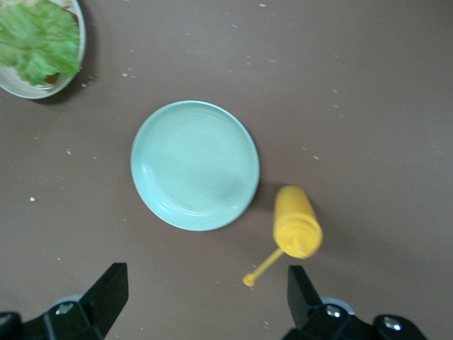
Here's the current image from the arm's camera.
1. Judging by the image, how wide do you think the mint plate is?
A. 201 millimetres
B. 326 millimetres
A
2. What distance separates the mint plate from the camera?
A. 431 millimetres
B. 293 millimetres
A
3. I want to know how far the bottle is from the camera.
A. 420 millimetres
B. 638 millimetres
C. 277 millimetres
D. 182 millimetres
C
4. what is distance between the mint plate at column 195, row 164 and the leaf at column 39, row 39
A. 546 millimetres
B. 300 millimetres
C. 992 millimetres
B
